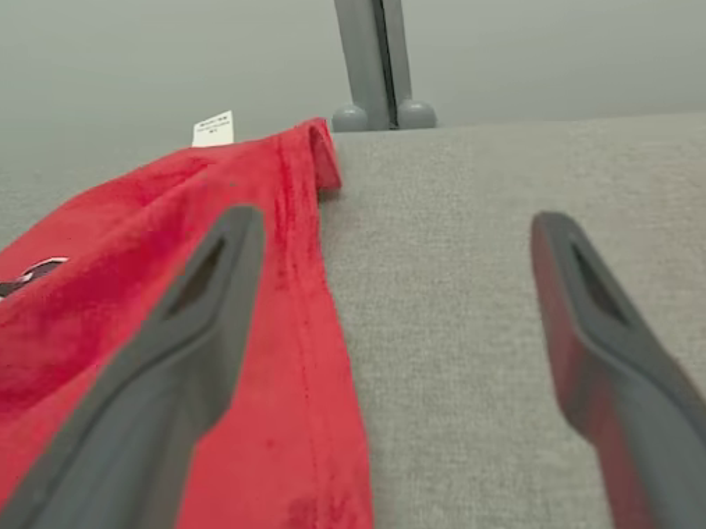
The z-distance from the camera to pixel x=302, y=245 is 29.4 cm.
From the viewpoint of this photo, pixel x=55, y=483 is 6.7 cm away.
Pixel x=311, y=63 is at a depth of 67.1 cm.
Relative to the camera, pixel x=444, y=145 sits at a depth of 38.1 cm.
The image puts pixel x=91, y=39 at a depth of 69.8 cm.
The actual distance between pixel x=55, y=483 and pixel x=677, y=494 is close to 5.9 cm.
Measured from the camera, pixel x=482, y=258 is 28.6 cm away.
The camera sees pixel x=677, y=494 at a depth of 6.6 cm.
